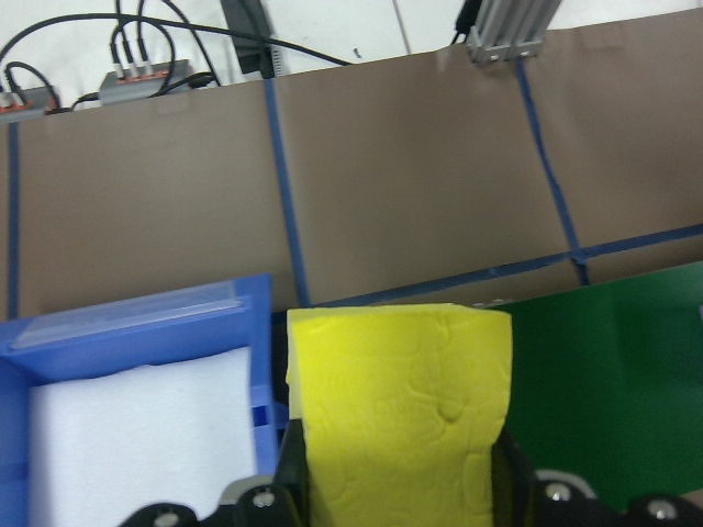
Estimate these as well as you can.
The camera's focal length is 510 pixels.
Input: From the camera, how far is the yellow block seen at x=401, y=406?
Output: ~132 mm
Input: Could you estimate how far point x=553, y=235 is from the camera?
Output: ~451 mm
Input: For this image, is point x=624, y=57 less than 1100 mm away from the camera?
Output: yes
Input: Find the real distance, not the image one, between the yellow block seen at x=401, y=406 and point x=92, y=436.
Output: ~320 mm
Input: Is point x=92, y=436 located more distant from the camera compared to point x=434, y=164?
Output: no
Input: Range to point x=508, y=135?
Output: ~478 mm
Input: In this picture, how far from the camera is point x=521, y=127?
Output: ~481 mm
